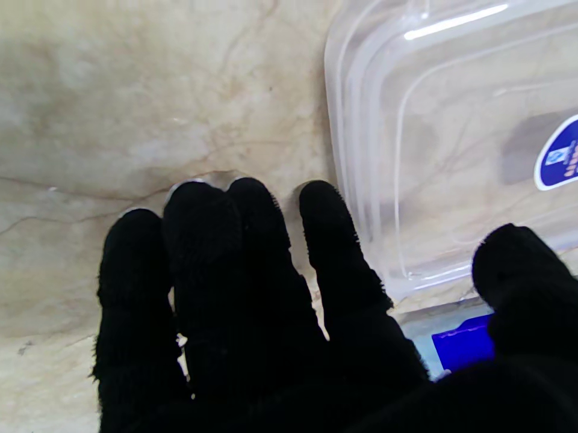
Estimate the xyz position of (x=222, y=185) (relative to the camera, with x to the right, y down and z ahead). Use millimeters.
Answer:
(-25, -12, 124)

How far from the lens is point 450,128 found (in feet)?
0.40

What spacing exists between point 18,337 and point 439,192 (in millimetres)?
214

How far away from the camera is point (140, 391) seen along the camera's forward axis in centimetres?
8.1

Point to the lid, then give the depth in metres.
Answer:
(461, 150), 0.128 metres

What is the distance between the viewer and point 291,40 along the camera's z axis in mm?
94

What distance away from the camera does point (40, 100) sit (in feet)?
0.31

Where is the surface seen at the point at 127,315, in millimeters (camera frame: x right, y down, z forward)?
(-43, 26, 89)

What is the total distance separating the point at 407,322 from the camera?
21.9cm

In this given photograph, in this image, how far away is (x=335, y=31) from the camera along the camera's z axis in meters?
0.09

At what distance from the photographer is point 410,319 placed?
0.709ft

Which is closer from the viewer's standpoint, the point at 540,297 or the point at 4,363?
the point at 540,297

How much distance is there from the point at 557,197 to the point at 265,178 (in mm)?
145

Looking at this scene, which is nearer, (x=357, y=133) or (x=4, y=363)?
(x=357, y=133)

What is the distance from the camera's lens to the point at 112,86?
9.6 cm

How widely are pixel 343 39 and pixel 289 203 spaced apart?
6.3 cm

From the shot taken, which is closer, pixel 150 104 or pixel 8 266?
pixel 150 104

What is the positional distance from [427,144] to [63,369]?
22.9cm
